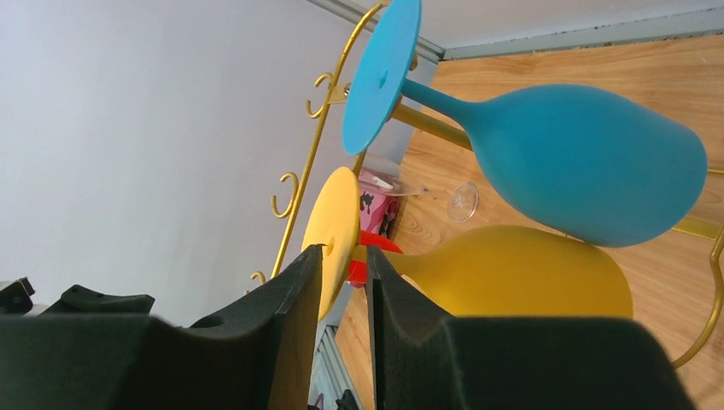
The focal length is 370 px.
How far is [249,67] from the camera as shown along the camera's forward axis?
727 mm

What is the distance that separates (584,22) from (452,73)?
27.9cm

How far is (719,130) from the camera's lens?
1.056 ft

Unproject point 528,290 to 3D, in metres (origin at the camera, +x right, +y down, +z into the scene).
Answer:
(0.084, 0.043, 0.179)

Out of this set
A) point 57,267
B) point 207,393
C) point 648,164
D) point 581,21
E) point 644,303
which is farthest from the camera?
point 57,267

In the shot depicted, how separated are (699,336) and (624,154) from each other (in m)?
0.24

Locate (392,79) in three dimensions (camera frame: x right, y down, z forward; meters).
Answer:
(0.014, -0.051, 0.151)

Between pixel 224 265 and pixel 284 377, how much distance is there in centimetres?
82.3

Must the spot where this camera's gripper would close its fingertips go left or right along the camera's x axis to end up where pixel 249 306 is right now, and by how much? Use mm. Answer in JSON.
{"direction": "left", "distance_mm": 19}

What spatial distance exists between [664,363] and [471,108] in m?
0.16

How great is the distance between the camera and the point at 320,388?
34.90 inches

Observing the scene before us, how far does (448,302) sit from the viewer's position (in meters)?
0.18

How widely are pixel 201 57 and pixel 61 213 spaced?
0.40 metres

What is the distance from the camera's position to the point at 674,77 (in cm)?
36.4

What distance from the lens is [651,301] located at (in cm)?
33.5

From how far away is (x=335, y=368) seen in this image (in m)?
0.85

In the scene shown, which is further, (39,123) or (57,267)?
(57,267)

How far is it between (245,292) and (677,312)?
78.5 centimetres

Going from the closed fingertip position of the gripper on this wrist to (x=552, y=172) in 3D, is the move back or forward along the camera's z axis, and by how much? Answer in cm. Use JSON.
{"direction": "forward", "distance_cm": 2.3}

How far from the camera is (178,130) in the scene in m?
0.72

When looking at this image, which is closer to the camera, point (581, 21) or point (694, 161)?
point (694, 161)

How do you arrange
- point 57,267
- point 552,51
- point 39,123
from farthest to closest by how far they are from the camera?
1. point 57,267
2. point 39,123
3. point 552,51

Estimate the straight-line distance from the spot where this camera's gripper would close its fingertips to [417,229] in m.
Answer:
0.57

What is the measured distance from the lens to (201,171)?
0.76 m

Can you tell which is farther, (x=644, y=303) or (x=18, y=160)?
(x=18, y=160)

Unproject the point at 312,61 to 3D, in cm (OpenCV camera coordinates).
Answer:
(-9.5, -29.3, 76.2)

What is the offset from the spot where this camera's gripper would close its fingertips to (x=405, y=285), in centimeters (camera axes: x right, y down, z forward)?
(1.8, 0.2, -5.2)
